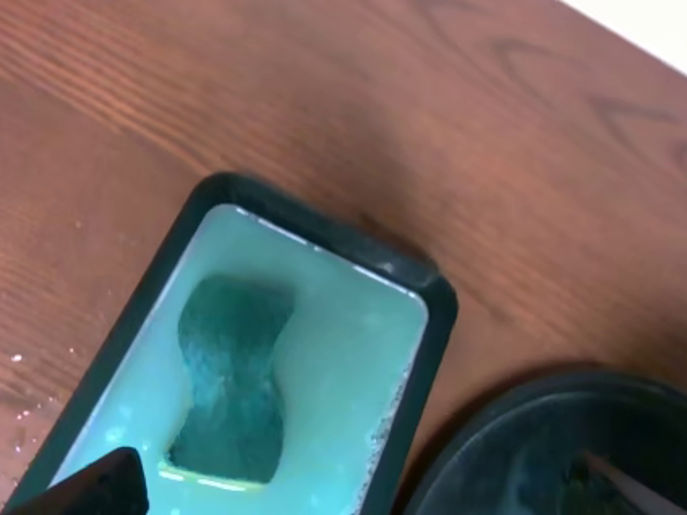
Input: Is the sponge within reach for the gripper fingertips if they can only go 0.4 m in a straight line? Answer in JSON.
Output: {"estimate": true}
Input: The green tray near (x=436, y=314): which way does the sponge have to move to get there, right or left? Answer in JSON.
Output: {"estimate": "right"}
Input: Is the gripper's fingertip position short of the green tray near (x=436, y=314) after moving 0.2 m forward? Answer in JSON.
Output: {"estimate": true}
